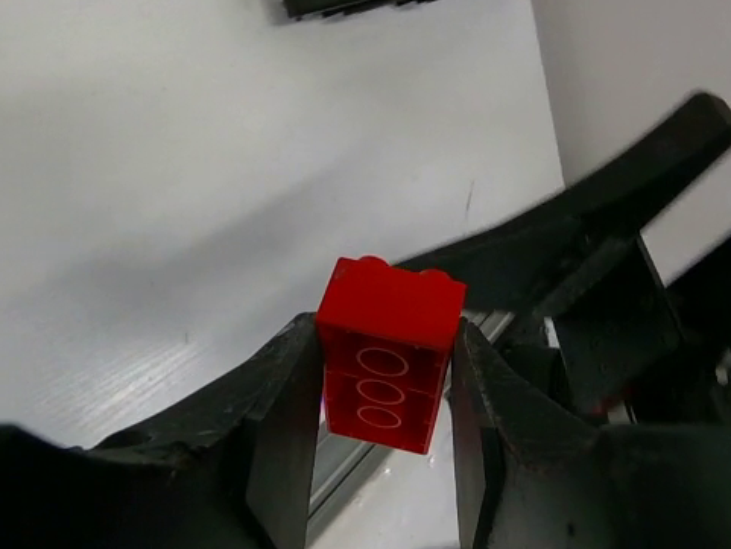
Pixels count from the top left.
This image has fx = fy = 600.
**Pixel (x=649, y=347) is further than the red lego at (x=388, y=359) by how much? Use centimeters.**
Looks like 4.3 cm.

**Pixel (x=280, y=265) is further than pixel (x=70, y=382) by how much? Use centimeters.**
Looks like 9.7 cm.

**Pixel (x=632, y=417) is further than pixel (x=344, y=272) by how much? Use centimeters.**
Looks like 5.5 cm.

